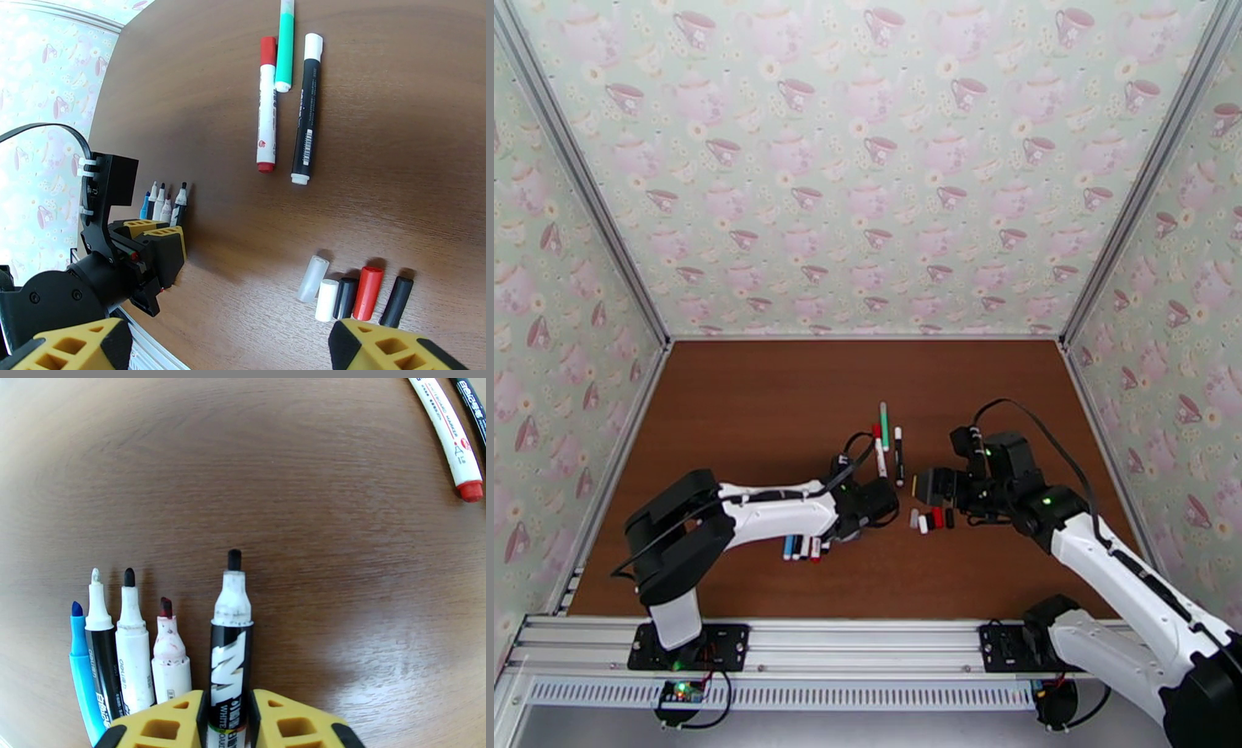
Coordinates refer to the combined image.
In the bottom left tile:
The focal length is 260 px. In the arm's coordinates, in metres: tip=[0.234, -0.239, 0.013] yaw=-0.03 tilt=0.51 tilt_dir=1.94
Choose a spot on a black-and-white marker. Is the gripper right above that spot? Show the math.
Black-and-white marker: pixel (231, 621)
Going straight down, the gripper lands at: (236, 697)
Error right in the picture ≈ 0.000 m
Error up in the picture ≈ 0.033 m
Picture right, in the arm's axes = (cos(yaw), sin(yaw)) = (cos(-0.03), sin(-0.03)) = (1.000, -0.030)
Picture up, in the arm's axes = (-sin(yaw), cos(yaw)) = (0.030, 1.000)
Move = error right × picture right + error up × picture up = 0.000 × (1.000, -0.030) + 0.033 × (0.030, 1.000) = (0.001, 0.033) m
New position = tip + move = (0.234, -0.239) + (0.001, 0.033) = (0.235, -0.206) m
Distance to move = √(0.001² + 0.033²) = 0.033 m
Lined up (within 0.02 m)? 0.033 ≥ 0.02, so no
